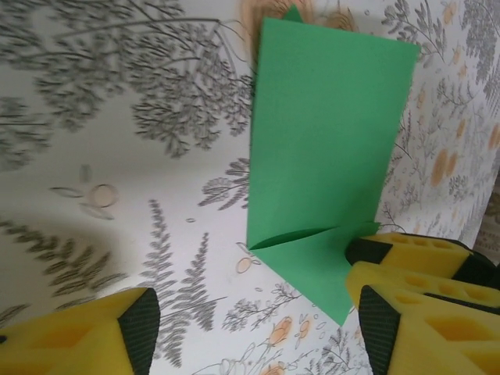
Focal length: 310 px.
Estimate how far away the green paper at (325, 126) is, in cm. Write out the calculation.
True size ≈ 9.6 cm
Endpoints: (309, 229), (342, 30)
Size in the image = √((342 − 309)² + (229 − 30)²) = 202 px
Depth = focal length × true size / size in the image = 310 × 9.6 / 202 = 14.7 cm
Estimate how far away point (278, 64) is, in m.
0.120
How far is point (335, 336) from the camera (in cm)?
23.7
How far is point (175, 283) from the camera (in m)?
0.118
